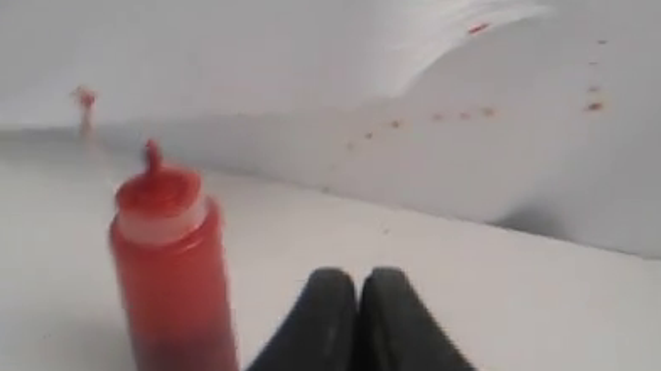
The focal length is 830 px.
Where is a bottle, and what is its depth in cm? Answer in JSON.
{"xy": [172, 294], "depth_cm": 52.9}
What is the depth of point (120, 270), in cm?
53.0
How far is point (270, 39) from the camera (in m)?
0.628
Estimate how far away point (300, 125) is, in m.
0.766
